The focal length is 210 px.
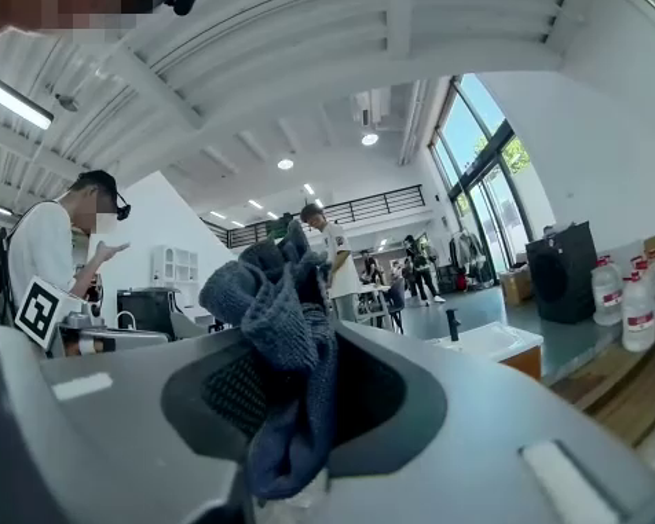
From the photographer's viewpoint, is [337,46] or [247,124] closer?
[337,46]

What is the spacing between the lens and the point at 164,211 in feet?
11.15

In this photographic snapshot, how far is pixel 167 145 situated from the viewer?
4.986 feet

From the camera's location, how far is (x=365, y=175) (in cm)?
697.2

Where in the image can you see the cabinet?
(497,347)

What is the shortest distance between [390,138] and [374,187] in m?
1.95

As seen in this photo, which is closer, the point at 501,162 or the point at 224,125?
the point at 224,125

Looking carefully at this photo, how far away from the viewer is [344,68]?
47.82 inches

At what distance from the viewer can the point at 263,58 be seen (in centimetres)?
108.3

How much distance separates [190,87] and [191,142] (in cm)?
52.4

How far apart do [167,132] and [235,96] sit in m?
0.88

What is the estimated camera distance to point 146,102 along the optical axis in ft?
3.64

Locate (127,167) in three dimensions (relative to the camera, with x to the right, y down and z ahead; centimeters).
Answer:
(-238.7, -102.1, 165.7)

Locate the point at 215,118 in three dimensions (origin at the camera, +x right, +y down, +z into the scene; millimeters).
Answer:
(-1004, -1249, 1412)

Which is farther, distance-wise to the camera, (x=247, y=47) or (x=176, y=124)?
(x=176, y=124)

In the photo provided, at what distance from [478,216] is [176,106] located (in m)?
5.88

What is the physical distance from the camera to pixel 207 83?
1.16 m

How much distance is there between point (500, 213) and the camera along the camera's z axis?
352.4 cm

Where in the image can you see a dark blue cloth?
(282, 350)
